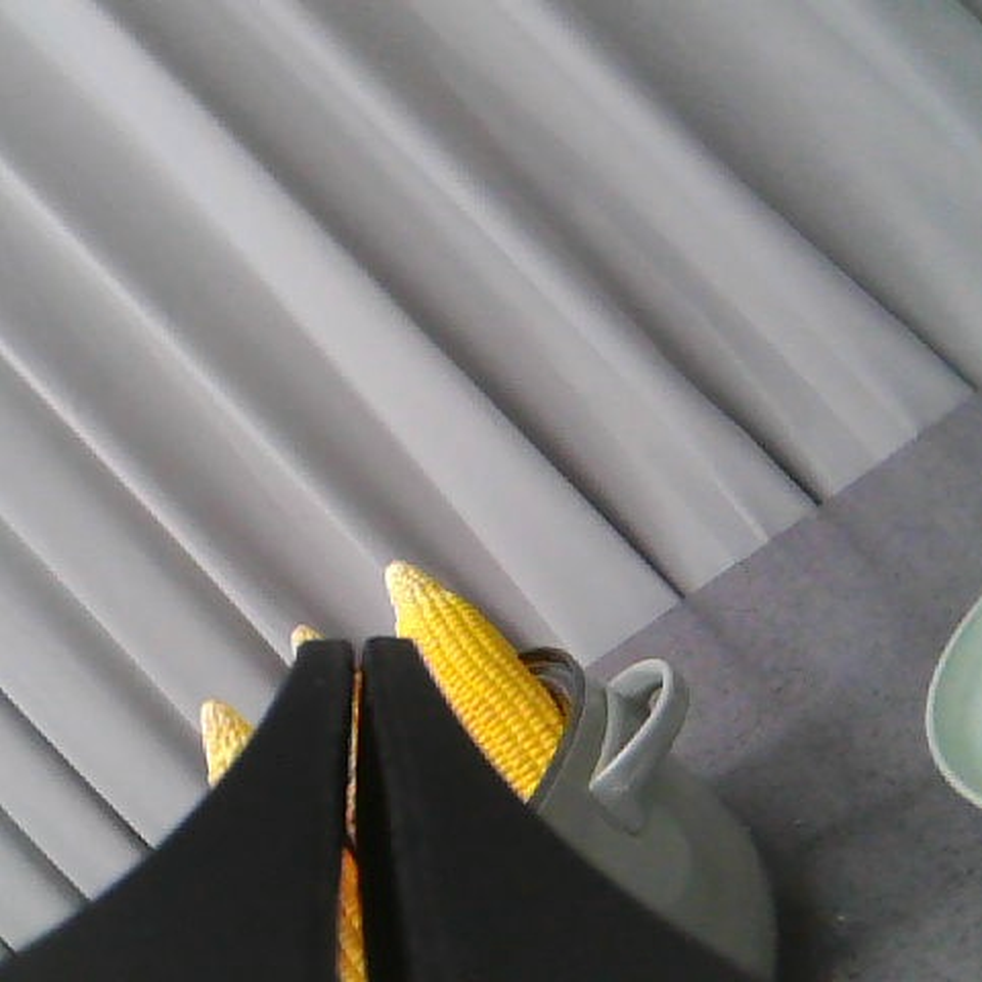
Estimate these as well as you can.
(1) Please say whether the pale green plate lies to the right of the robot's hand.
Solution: Yep.
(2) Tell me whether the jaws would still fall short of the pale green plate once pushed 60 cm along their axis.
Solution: Nope.
